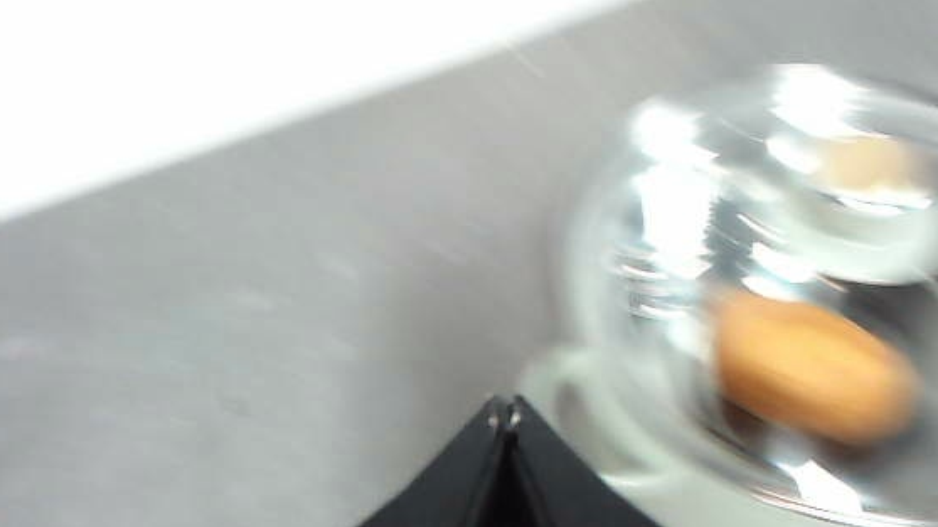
If the robot must leave behind whichever item appears nearer the bottom of the photo, which of the lid or the orange-brown potato does it take?
[a] the orange-brown potato
[b] the lid
=> [b] the lid
Suppose the orange-brown potato gets nudged to the left in the picture; would it end up more centred?
[a] no
[b] yes
=> [b] yes
Trimming one side off the image so that the lid is cut out, which side goes, the left or right?
[a] left
[b] right
=> [b] right
Treating the image as a 2D array with row 0 at the bottom, is the lid in a lower-numbered row than the orange-brown potato?
[a] no
[b] yes
=> [a] no
To slide the lid away from the centre of the photo, which side of it should I push, right or left?
[a] left
[b] right
=> [a] left
